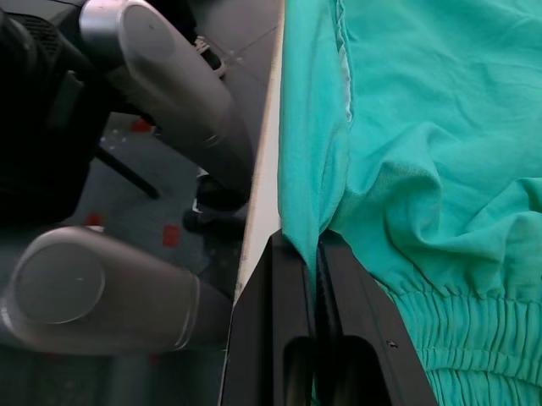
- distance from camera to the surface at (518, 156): 0.121 m.
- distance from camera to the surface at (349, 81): 0.129 m.
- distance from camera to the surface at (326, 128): 0.099 m.
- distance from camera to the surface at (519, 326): 0.095 m.
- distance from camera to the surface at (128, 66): 0.302 m.
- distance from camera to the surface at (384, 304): 0.068 m.
